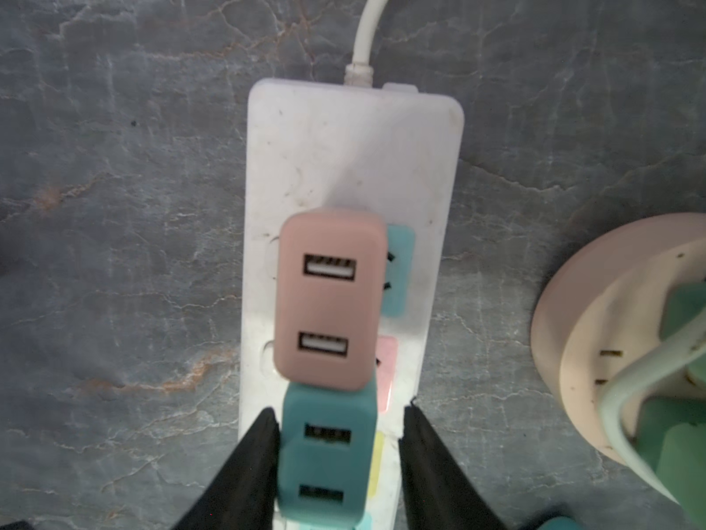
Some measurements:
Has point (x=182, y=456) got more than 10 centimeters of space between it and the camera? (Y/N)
Y
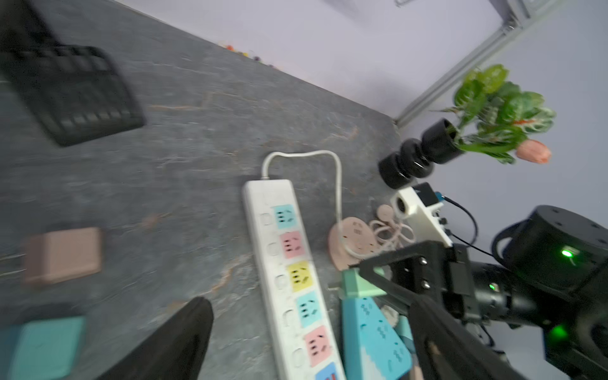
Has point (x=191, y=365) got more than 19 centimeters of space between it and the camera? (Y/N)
N
